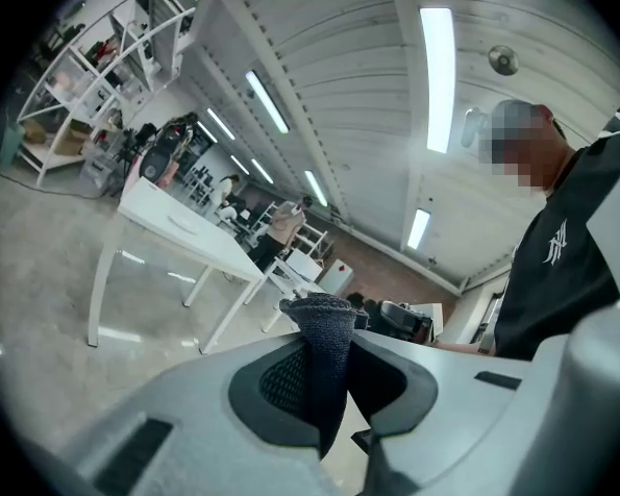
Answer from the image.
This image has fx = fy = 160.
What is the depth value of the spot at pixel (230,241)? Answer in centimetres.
approx. 121.7 cm
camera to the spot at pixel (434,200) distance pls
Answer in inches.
approx. 84.4 in
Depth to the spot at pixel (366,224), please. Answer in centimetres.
approx. 479.2 cm
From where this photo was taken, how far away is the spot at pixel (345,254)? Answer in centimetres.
approx. 497.2 cm
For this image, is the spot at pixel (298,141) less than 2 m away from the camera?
nope
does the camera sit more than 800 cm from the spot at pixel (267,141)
nope
